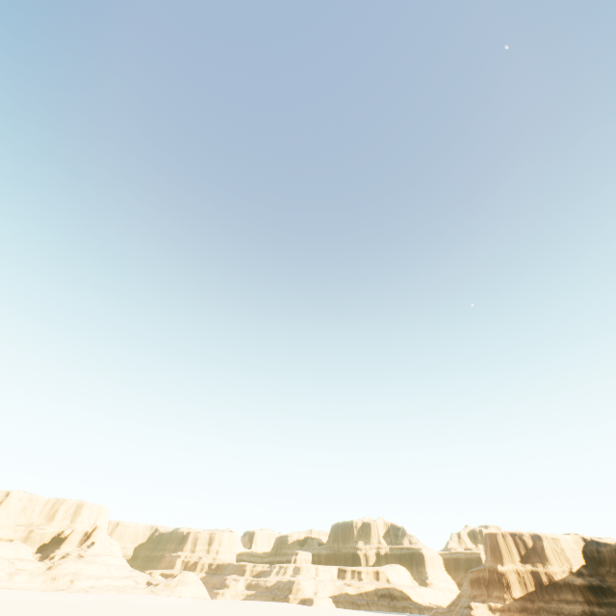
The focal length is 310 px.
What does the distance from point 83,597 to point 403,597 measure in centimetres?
6795

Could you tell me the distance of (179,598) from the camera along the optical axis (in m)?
70.0

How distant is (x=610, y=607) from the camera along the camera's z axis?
5500 centimetres

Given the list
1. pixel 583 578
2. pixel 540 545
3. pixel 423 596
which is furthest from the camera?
pixel 423 596

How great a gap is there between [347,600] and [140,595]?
46524 millimetres

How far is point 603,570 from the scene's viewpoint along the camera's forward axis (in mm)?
61312

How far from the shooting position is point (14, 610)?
120ft

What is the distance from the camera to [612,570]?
60.6 metres

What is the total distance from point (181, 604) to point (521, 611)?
212 ft

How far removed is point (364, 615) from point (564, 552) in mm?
42329

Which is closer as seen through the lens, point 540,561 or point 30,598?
point 30,598

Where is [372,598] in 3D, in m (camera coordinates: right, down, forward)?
(15.41, 68.84, 73.06)

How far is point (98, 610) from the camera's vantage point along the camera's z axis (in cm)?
4222

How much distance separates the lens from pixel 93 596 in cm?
6075

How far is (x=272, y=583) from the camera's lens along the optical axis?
79.1m

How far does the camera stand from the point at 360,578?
7931cm

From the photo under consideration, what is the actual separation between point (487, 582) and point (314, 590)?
3813 centimetres

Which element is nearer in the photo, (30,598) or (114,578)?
(30,598)

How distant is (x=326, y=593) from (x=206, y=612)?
36510 mm

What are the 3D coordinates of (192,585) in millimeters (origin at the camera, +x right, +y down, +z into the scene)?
(-29184, 69871, 77500)

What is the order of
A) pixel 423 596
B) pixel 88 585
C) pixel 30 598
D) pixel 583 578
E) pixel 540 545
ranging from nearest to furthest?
pixel 30 598 → pixel 583 578 → pixel 540 545 → pixel 88 585 → pixel 423 596

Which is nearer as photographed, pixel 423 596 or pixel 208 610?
pixel 208 610

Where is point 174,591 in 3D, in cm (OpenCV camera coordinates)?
(-3219, 6845, 7438)
